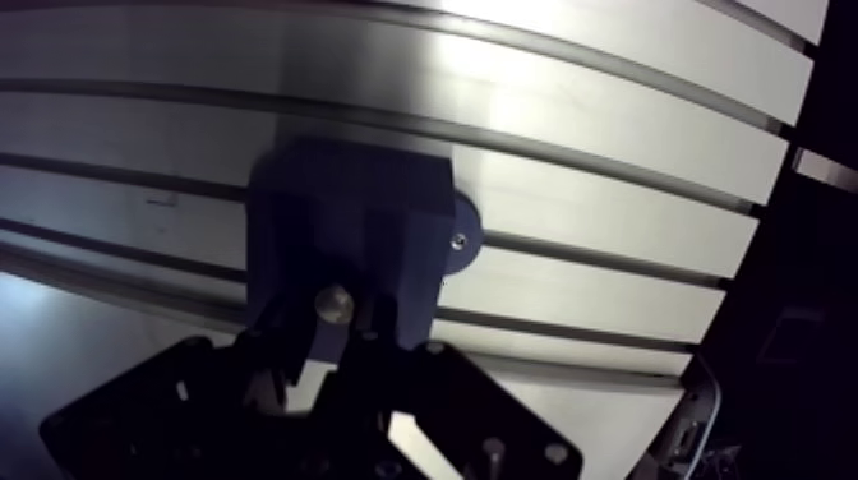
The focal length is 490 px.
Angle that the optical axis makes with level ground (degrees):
63
